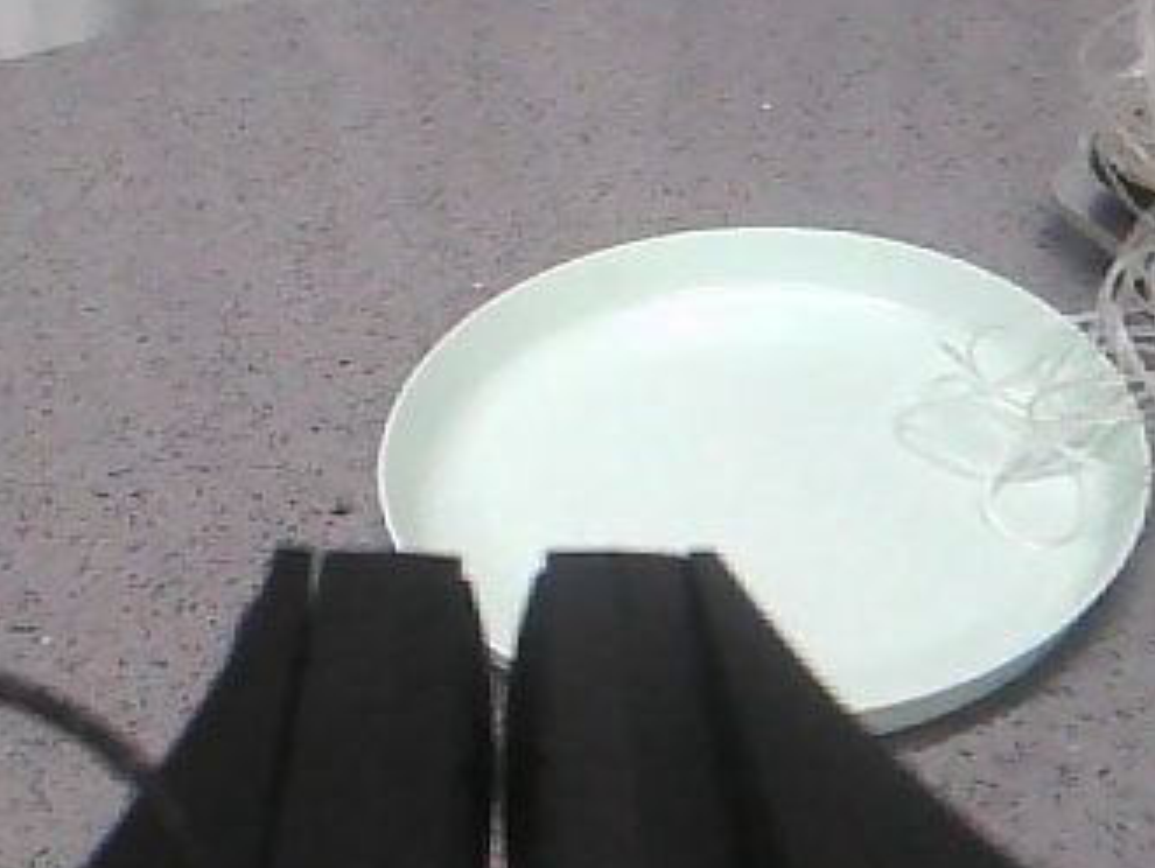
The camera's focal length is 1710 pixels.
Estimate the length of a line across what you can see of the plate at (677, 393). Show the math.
Actual span ~ 18.3 cm
Edge pixels: (400, 397), (1137, 528)
Span in the image = sqrt((1137 - 400)**2 + (528 - 397)**2) = 749 px
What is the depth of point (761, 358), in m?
0.47
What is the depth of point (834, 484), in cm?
42.7
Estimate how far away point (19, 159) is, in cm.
63.0
